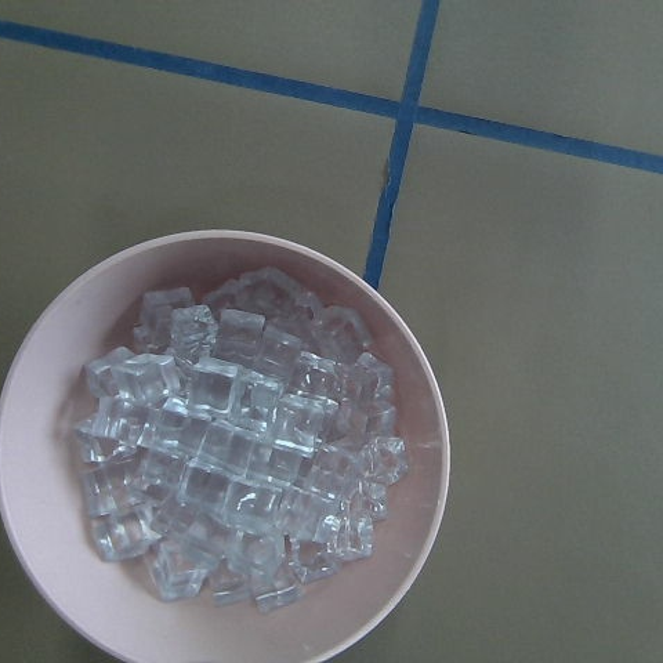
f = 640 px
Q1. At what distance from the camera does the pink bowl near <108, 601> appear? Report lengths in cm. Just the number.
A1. 30.8

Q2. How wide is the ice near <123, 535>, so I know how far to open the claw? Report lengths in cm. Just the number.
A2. 2.7

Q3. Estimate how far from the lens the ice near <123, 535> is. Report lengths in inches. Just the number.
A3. 12.9

